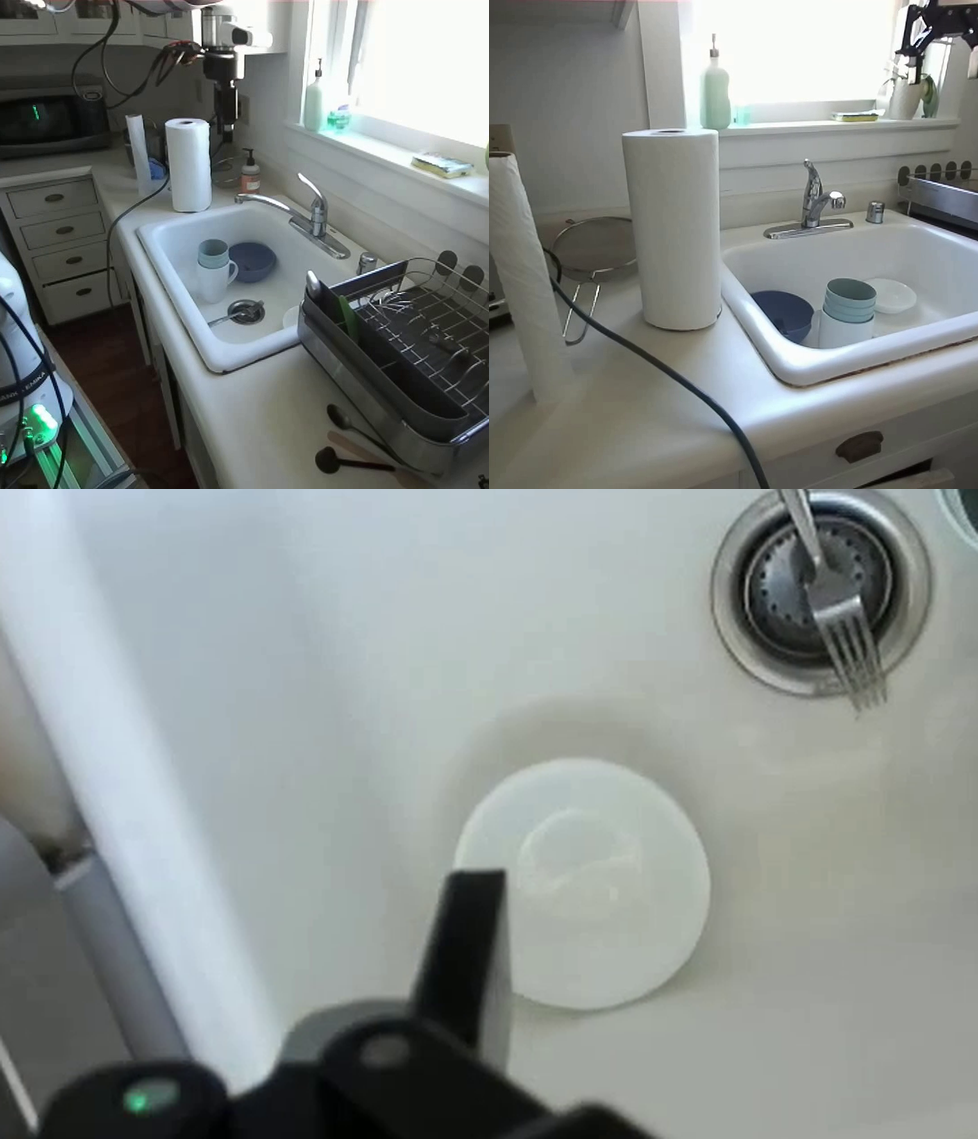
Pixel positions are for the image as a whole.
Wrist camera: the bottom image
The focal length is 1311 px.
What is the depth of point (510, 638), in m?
0.689
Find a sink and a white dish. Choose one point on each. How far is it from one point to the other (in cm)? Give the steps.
Sink: at (324, 655), depth ~ 66.7 cm
White dish: at (611, 883), depth ~ 69.5 cm
Difference in the image plane ~ 18.9 cm
Depth difference = 69.5 - 66.7 = 2.8 cm
Straight-line distance = sqrt(difference in the image plane**2 + depth difference**2) = sqrt(18.9**2 + 2.8**2) = 19.1 cm
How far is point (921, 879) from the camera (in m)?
0.702
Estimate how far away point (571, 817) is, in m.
0.687
